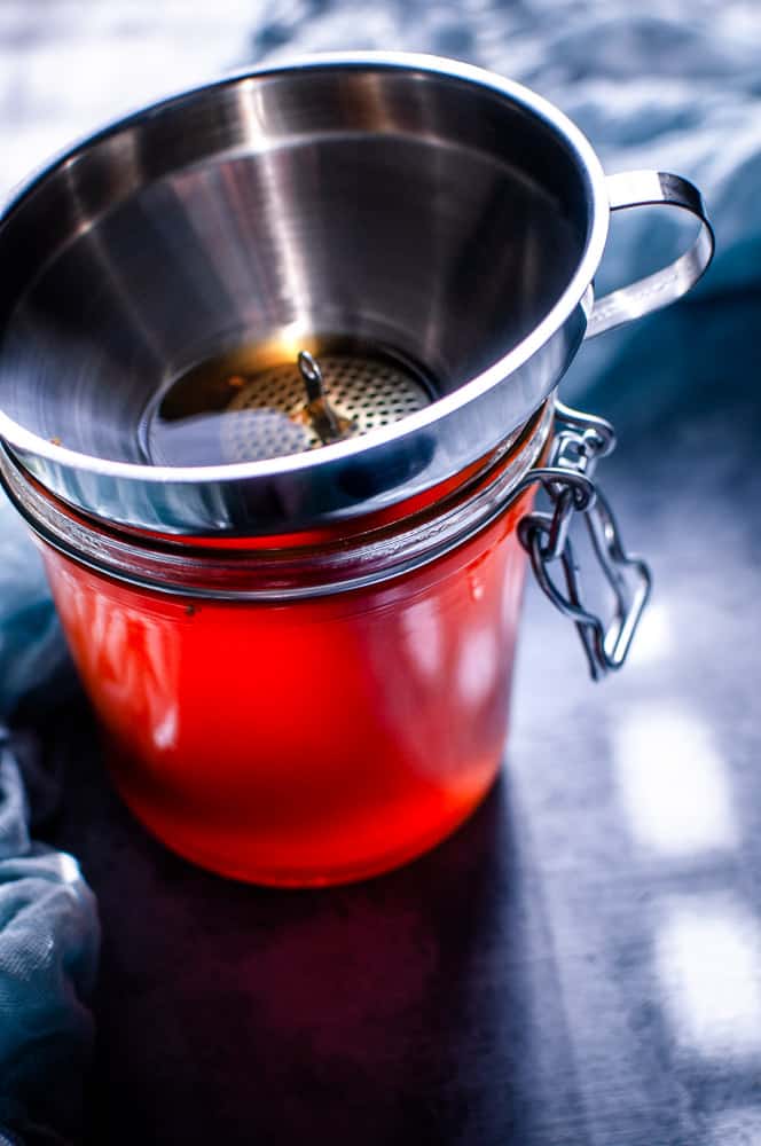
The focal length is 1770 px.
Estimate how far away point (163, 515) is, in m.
0.30
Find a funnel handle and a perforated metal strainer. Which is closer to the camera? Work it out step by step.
Funnel handle: pixel (674, 271), depth ≈ 35.3 cm
Perforated metal strainer: pixel (289, 405), depth ≈ 39.0 cm
Depths: 35.3 < 39.0
Closer to the camera: funnel handle
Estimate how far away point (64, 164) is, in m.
0.36
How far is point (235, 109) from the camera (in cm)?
38.0
